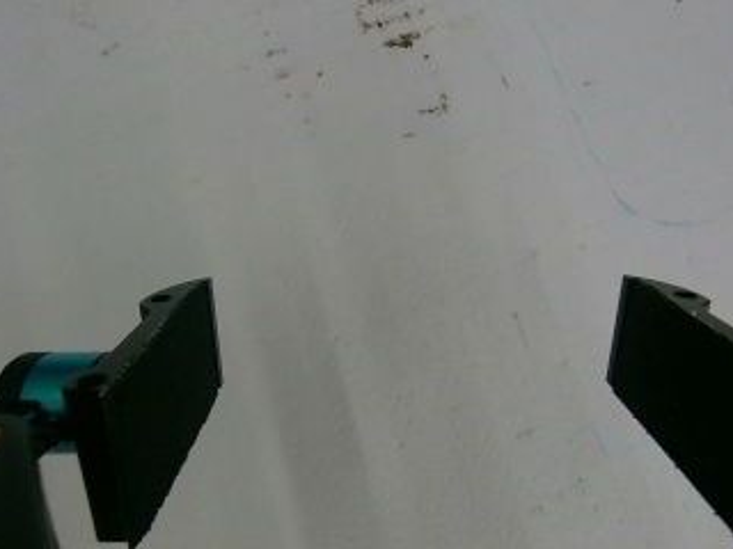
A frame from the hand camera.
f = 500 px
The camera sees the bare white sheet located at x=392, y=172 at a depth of 19.9 cm.
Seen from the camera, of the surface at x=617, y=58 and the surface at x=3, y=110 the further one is the surface at x=617, y=58.
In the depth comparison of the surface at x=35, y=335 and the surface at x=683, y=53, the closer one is the surface at x=35, y=335.
